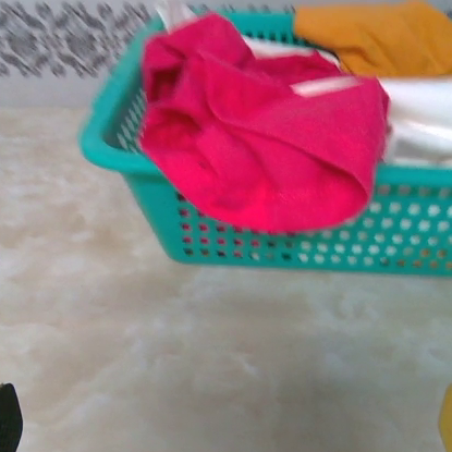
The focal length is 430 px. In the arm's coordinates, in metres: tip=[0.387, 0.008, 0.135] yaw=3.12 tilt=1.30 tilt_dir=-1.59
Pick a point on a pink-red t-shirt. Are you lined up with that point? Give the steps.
Pink-red t-shirt: pixel (260, 131)
Spot straight below the gripper: below the image
Error right in the image: about 0.014 m
Error up in the image: about 0.126 m
Image right, in the arm's axes = (cos(yaw), sin(yaw)) = (cos(3.12), sin(3.12)) = (-1.000, 0.022)
Image up, in the arm's axes = (-sin(yaw), cos(yaw)) = (-0.022, -1.000)
Move = error right * image right + error up * image up = 0.014 * (-1.000, 0.022) + 0.126 * (-0.022, -1.000) = (-0.017, -0.126) m
Goal = tip + move = (0.387, 0.008) + (-0.017, -0.126) = (0.370, -0.118) m
Length of the move = sqrt((-0.017)^2 + (-0.126)^2) = 0.127 m
Lined up (within 0.02 m)? 0.127 >= 0.02, so no
